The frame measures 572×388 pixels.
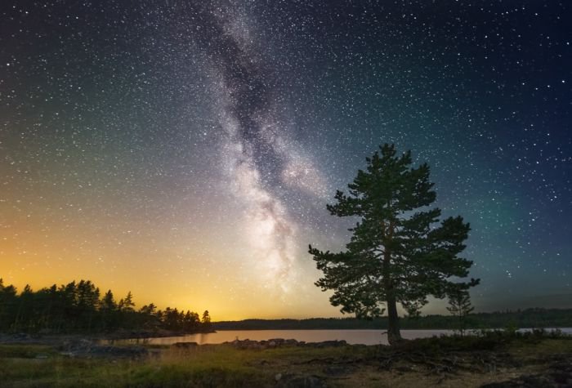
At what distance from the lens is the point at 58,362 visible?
19453 millimetres

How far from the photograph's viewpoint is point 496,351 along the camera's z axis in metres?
17.7

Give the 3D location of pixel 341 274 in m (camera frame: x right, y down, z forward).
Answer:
(4.52, 6.53, 27.09)

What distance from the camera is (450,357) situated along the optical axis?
16.8 meters

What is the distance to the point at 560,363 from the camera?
12.9 meters

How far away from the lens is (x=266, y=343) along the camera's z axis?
35.8m

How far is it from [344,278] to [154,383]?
1707 centimetres

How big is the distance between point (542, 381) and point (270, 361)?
13.8 meters

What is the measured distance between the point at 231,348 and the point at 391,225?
1799cm

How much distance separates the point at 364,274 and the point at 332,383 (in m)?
14.5

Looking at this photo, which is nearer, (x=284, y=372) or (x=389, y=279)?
(x=284, y=372)

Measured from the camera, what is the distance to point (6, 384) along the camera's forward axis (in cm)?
1424

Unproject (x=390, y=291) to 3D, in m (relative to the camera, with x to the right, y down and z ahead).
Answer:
(7.87, 7.34, 25.36)

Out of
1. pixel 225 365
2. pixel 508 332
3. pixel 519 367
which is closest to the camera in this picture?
pixel 519 367

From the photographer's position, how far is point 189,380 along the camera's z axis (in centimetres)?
1345

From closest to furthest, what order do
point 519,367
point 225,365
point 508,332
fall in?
point 519,367 < point 225,365 < point 508,332

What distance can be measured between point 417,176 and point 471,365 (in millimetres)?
16971

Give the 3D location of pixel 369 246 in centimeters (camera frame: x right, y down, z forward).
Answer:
(673, 420, 2698)

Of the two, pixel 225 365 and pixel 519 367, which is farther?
pixel 225 365

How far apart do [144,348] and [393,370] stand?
24860mm

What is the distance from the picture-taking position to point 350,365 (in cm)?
1720

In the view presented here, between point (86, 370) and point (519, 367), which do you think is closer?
point (519, 367)

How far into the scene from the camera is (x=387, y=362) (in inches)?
671
